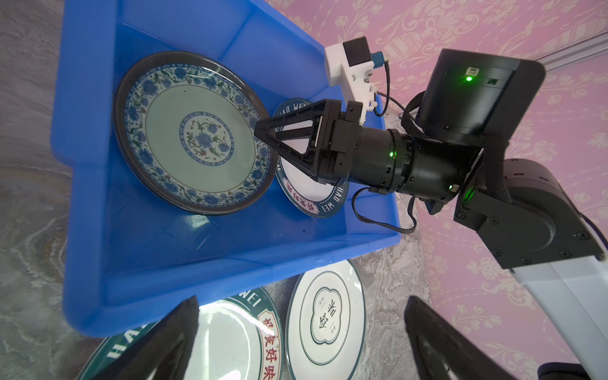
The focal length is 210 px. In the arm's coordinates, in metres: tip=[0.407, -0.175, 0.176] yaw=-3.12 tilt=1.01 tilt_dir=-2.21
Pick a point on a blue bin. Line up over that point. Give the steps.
Blue bin: at (98, 230)
Going straight down, the gripper lands at: (229, 290)
Offset right in the picture ≈ -0.068 m
Offset up in the picture ≈ 0.032 m
Picture right, in the arm's axes = (cos(yaw), sin(yaw)) = (cos(-3.12), sin(-3.12)) = (-1.000, -0.022)
Picture up, in the arm's axes = (-sin(yaw), cos(yaw)) = (0.022, -1.000)
Move = offset right × picture right + offset up × picture up = -0.068 × (-1.000, -0.022) + 0.032 × (0.022, -1.000) = (0.069, -0.031) m
New position = tip + move = (0.407, -0.175) + (0.069, -0.031) = (0.476, -0.206) m
Length of the move = √(0.069² + (-0.031)²) = 0.076 m
Lined up to begin with (within 0.02 m)? 0.076 ≥ 0.02, so no
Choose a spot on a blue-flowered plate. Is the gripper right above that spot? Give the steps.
Blue-flowered plate: at (193, 132)
Going straight down, the gripper lands at: (229, 290)
Offset right in the picture ≈ -0.014 m
Offset up in the picture ≈ 0.129 m
Picture right, in the arm's axes = (cos(yaw), sin(yaw)) = (cos(-3.12), sin(-3.12)) = (-1.000, -0.022)
Picture up, in the arm's axes = (-sin(yaw), cos(yaw)) = (0.022, -1.000)
Move = offset right × picture right + offset up × picture up = -0.014 × (-1.000, -0.022) + 0.129 × (0.022, -1.000) = (0.017, -0.129) m
New position = tip + move = (0.407, -0.175) + (0.017, -0.129) = (0.424, -0.304) m
Length of the move = √(0.017² + (-0.129)²) = 0.130 m
Lined up (within 0.02 m)? 0.130 ≥ 0.02, so no
